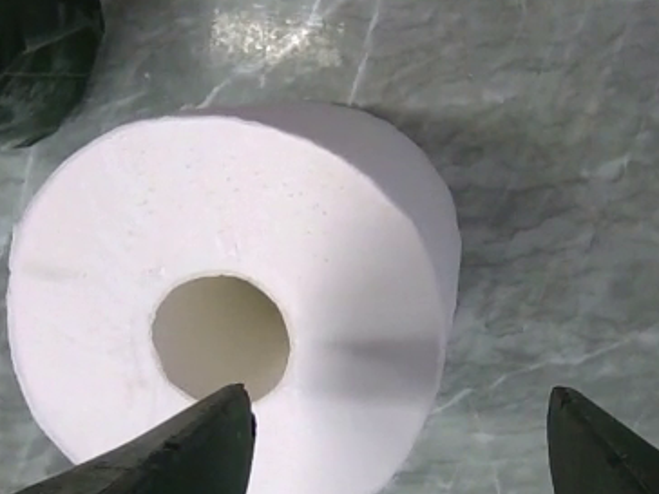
Left of the end effector or right of it, where's the white roll at x=270, y=248?
Left.
Please estimate how far the white roll at x=270, y=248 lies ahead of the gripper tips along its pointing axis. Round it. Write numbers in words.
Four centimetres.
